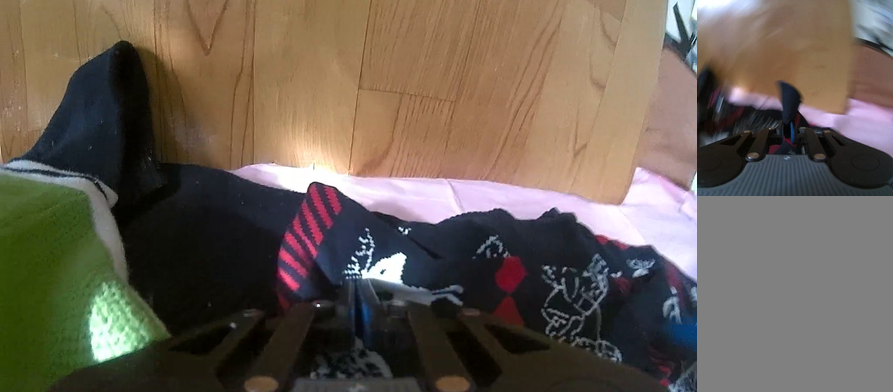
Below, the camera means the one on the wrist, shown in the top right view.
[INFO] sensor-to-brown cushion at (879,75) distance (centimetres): 22.3
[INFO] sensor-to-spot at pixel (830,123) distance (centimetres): 27.2
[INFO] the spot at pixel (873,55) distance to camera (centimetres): 21.1
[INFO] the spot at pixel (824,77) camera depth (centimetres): 25.3
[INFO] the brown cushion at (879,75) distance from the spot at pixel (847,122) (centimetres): 15.3
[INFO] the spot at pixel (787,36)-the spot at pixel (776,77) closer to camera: spot at pixel (787,36)
